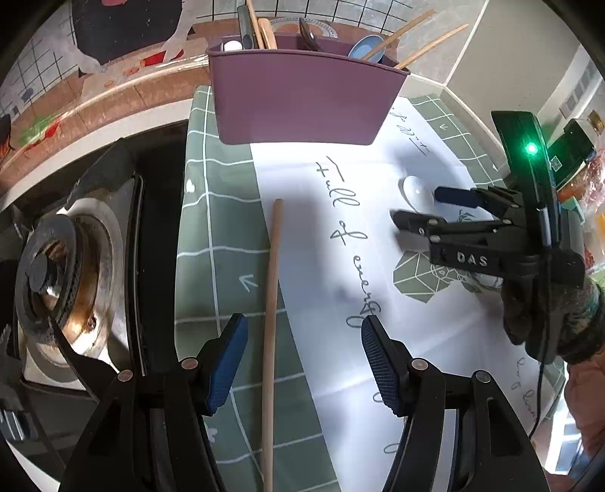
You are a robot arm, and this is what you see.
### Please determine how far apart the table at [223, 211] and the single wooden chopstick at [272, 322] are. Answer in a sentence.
I'd say 8.9 centimetres.

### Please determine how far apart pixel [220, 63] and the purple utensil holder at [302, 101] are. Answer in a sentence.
I'd say 8.5 centimetres.

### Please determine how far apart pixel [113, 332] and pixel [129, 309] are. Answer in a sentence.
I'd say 2.3 centimetres.

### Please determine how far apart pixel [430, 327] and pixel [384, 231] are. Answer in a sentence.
I'd say 9.4 centimetres.

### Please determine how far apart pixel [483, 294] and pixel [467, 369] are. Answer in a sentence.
I'd say 8.1 centimetres.

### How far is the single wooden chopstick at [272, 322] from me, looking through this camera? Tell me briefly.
14.7 centimetres or so.

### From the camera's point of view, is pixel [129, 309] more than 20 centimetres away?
no

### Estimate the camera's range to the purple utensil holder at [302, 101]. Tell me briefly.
Close to 18.2 centimetres.

